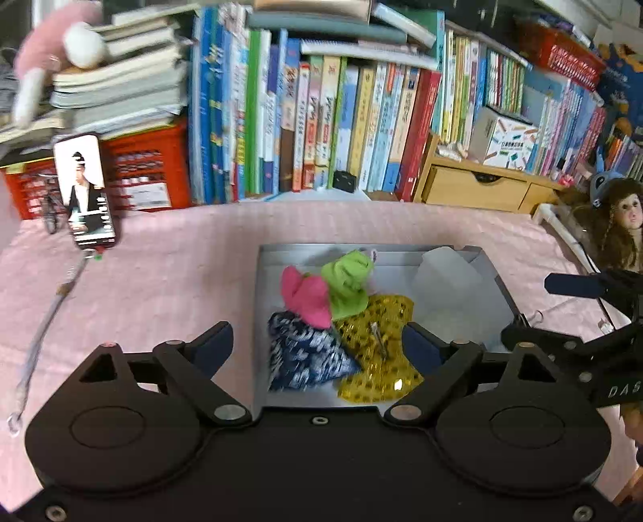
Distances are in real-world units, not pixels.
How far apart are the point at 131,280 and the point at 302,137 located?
309 millimetres

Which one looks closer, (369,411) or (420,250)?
(369,411)

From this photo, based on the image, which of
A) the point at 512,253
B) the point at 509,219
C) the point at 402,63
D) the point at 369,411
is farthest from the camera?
the point at 509,219

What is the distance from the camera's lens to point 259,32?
11.88 inches

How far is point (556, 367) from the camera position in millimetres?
66

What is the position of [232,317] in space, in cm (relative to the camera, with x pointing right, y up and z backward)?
(-8.9, -6.6, -29.6)

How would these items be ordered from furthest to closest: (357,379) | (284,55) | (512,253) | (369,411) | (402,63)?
(512,253) → (402,63) → (284,55) → (357,379) → (369,411)

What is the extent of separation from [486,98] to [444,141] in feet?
0.412

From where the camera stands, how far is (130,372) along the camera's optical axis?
2.72 inches

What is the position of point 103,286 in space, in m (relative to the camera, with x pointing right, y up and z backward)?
(-0.266, -0.041, -0.297)

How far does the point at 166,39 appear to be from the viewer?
0.857ft

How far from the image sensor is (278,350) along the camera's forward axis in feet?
0.786

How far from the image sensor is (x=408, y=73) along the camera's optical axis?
14.75 inches

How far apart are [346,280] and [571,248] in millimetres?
489

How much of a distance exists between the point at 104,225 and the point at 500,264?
579mm

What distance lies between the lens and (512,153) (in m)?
0.449

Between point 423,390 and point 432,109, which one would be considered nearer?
point 423,390

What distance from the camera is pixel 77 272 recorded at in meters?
0.301

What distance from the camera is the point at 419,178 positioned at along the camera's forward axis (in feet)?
1.555

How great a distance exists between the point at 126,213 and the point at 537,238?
718 mm

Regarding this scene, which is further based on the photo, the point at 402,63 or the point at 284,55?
the point at 402,63

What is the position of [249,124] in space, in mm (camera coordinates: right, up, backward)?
(-99, 181, -389)

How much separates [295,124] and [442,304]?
1.027 feet
